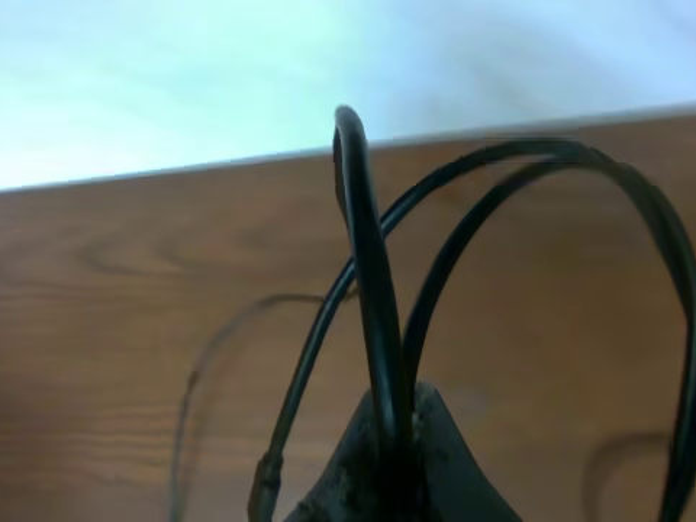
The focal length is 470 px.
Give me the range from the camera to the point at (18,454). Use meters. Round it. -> 0.50 metres
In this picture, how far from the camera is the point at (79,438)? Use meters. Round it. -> 0.50 metres
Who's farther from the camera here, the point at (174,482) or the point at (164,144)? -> the point at (164,144)
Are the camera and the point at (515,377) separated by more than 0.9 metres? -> no
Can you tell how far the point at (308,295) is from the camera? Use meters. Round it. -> 0.52 metres
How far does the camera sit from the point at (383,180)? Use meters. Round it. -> 0.56 metres
